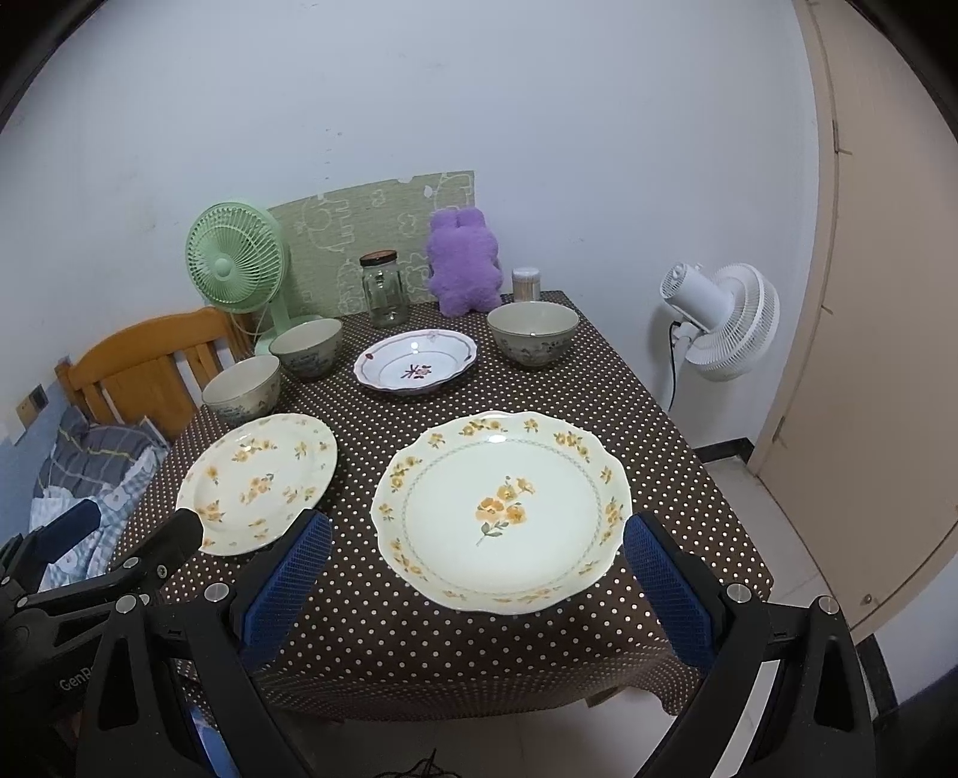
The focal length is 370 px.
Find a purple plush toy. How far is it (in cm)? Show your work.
Position in the image: (464, 247)
Endpoints: (430, 264), (497, 259)
Span in the image = sqrt((497 - 430)**2 + (264 - 259)**2) = 67 px
True span ~ 12.8 cm
Distance from the camera = focal length * true span / span in the image = 370 * 12.8 / 67 = 70.7 cm
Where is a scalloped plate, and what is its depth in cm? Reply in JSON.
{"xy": [500, 511], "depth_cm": 31.4}
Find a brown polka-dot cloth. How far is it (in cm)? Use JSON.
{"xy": [370, 649], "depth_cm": 22.3}
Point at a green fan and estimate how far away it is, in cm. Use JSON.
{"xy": [238, 252], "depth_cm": 47.6}
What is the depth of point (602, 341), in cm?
57.7
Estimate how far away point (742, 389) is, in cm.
105.1
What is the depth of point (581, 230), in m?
0.73
